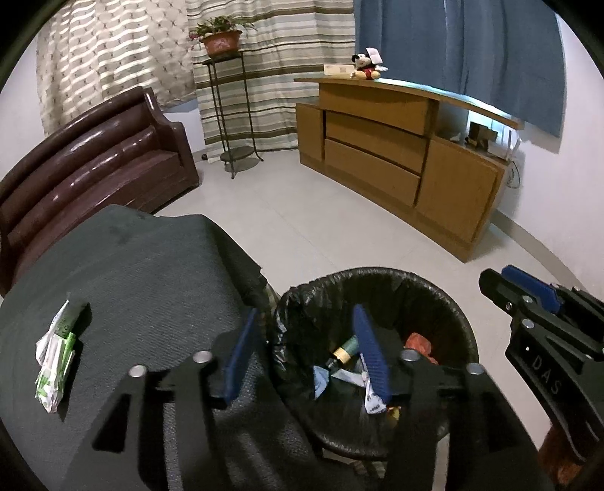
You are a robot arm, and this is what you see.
[INFO] greater camera distance (the spot at [302, 99], the spot at [404, 250]): spot at [302, 99]
[INFO] distance between the spot at [404, 250] and the spot at [233, 388] (cm): 104.2
[INFO] camera depth of the spot at [233, 388] (cm): 6.6
